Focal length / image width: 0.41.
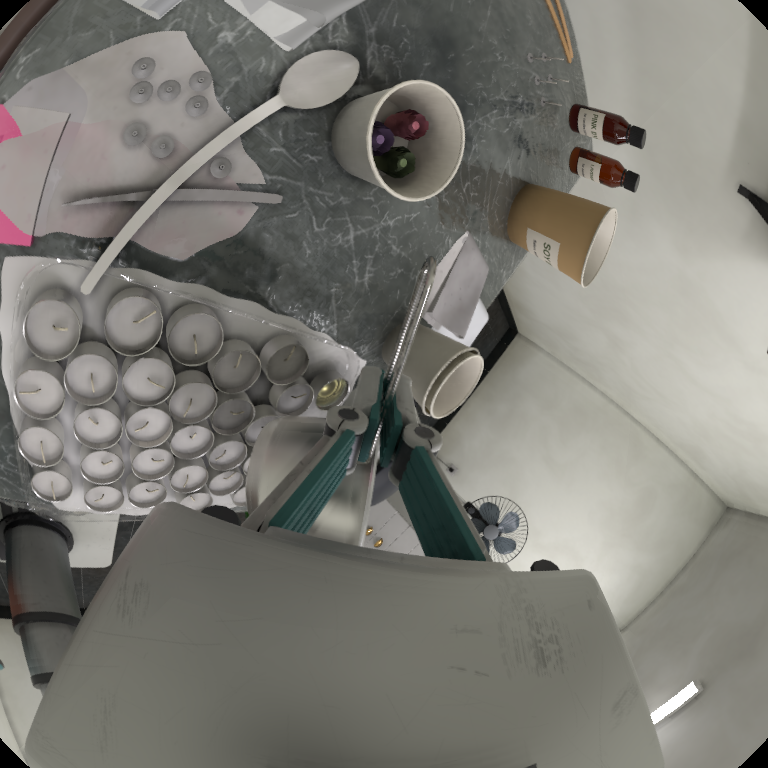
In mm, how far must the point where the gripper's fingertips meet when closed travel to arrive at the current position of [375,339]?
143

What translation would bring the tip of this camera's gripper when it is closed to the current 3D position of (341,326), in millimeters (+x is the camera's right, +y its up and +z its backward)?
(-35, 58, -94)

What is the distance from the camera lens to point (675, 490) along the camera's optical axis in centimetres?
160.9

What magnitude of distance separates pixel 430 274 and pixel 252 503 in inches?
6.33

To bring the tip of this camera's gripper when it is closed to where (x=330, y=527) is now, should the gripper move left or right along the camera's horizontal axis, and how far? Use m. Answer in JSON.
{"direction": "left", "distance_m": 0.029}

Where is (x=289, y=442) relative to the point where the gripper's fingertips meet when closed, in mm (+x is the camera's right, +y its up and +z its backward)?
(-55, -26, -8)

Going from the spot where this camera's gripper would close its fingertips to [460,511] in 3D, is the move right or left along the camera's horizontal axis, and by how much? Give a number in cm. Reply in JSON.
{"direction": "right", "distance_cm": 2.5}

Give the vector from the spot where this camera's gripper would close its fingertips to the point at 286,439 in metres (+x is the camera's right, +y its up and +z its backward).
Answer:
(-0.057, -0.024, -0.009)

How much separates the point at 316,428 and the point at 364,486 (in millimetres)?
49

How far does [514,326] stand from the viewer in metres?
2.508

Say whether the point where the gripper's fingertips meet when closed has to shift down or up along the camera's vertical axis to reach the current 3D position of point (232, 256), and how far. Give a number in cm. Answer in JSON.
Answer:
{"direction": "up", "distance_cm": 8.7}

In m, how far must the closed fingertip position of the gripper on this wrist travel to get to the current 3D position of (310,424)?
0.054

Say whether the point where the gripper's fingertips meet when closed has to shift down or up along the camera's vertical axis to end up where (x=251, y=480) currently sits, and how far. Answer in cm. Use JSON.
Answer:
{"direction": "down", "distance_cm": 4.9}

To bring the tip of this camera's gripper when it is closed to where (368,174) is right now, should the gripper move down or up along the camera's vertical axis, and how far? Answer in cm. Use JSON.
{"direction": "up", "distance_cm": 12.8}

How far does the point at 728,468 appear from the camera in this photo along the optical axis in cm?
101.1

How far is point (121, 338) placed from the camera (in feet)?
0.442

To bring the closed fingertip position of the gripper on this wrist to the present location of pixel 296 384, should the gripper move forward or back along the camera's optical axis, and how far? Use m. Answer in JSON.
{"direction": "forward", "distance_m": 0.074}

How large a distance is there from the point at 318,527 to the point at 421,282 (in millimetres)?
143

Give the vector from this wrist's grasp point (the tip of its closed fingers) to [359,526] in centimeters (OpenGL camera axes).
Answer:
(-1.2, -7.2, 0.7)

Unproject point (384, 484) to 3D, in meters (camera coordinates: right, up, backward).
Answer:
(0.001, -0.119, -0.361)
